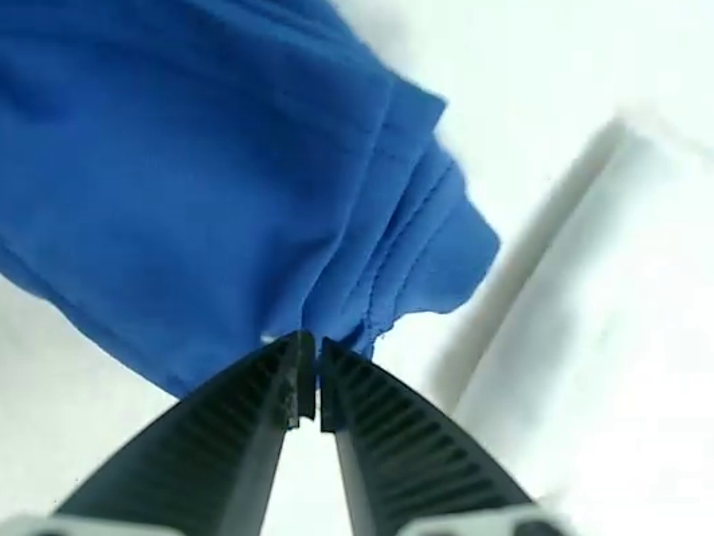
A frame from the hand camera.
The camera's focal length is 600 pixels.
What depth does the camera see the spot at pixel (246, 372) at in meters? Round it. Return JSON.
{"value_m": 0.12}
What's the depth to the spot at pixel (596, 233) in meters? Round it. Return JSON.
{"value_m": 0.17}
depth of the spot at pixel (12, 500)
(in meters) Round it. Return JSON.
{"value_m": 0.20}
